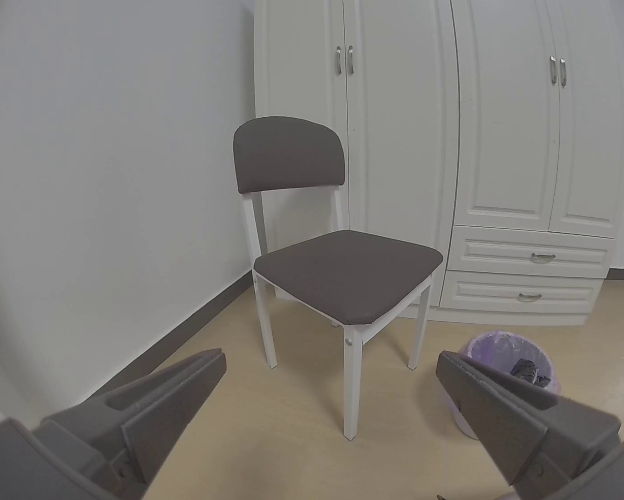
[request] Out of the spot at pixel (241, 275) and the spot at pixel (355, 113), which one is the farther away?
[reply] The spot at pixel (241, 275).
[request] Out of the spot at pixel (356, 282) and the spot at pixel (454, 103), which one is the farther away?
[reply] The spot at pixel (454, 103).
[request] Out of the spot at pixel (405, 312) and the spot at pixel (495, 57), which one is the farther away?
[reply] The spot at pixel (405, 312).
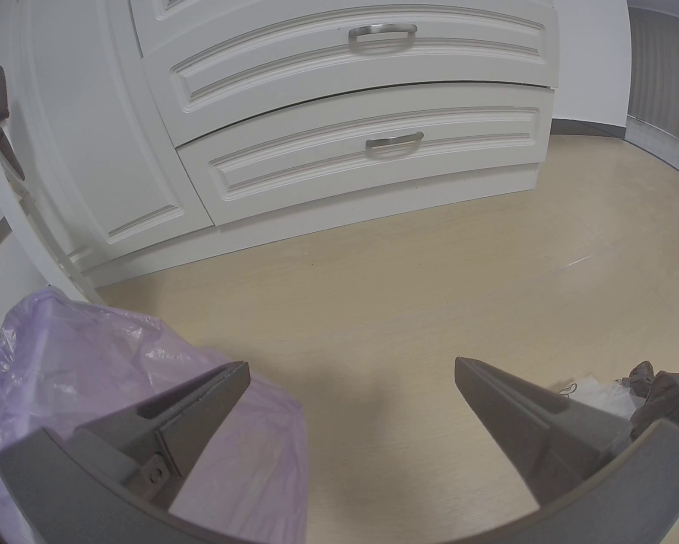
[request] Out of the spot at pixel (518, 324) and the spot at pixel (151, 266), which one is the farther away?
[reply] The spot at pixel (151, 266).
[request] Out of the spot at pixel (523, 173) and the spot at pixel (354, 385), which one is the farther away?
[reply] The spot at pixel (523, 173).
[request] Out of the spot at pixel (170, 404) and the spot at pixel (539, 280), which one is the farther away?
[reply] The spot at pixel (539, 280).
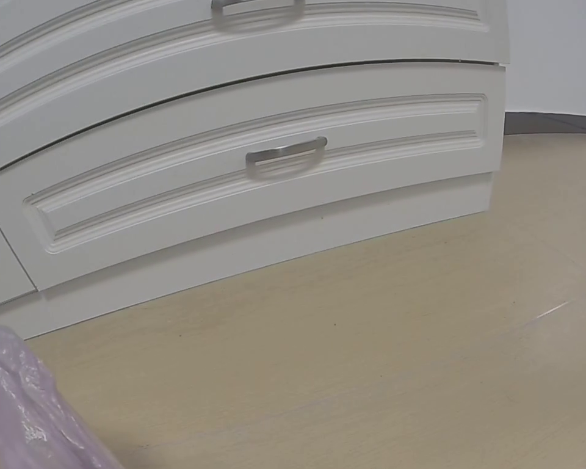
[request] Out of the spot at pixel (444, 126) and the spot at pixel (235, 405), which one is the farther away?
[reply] The spot at pixel (444, 126).
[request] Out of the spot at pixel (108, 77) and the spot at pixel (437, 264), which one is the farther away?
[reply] The spot at pixel (437, 264).
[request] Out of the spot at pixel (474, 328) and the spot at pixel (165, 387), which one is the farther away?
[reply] The spot at pixel (474, 328).
